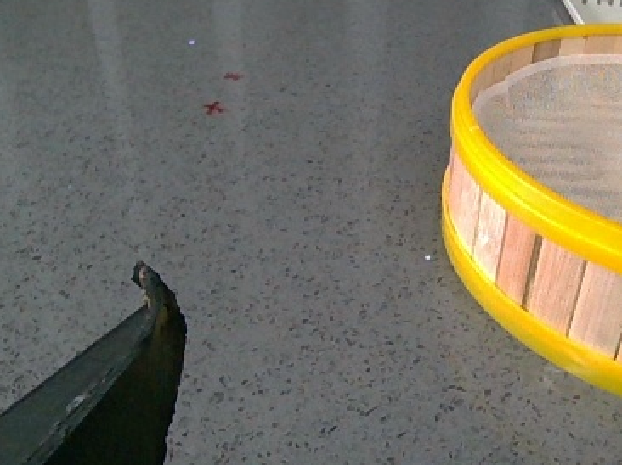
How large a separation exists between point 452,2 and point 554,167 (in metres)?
0.354

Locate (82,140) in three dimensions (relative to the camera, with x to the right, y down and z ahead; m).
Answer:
(-0.128, -0.053, 0.400)

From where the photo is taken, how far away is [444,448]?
0.737 feet

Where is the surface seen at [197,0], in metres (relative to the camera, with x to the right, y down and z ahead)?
(-0.102, -0.210, 0.615)

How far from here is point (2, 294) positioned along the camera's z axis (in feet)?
0.972

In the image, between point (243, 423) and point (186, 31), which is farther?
point (186, 31)

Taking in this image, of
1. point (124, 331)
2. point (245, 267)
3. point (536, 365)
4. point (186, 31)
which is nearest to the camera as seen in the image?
point (124, 331)

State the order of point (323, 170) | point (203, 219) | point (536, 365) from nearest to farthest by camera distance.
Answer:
point (536, 365) < point (203, 219) < point (323, 170)

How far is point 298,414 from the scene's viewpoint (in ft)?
0.786

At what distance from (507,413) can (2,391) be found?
0.176m

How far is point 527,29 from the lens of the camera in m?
0.552

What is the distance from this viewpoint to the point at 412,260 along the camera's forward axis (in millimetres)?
302

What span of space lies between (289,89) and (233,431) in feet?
0.880

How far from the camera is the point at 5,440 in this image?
75mm

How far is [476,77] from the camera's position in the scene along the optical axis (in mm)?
307

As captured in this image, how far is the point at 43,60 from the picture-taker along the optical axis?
497mm

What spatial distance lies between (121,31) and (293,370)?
0.386 meters

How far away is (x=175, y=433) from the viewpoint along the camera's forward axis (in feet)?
0.777

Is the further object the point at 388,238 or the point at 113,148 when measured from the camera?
the point at 113,148

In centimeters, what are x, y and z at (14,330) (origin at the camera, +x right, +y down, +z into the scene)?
(-11.2, 3.7, 28.0)

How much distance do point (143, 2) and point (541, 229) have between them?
48.9cm

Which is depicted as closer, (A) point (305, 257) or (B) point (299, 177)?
(A) point (305, 257)

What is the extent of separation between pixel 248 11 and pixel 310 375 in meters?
0.418
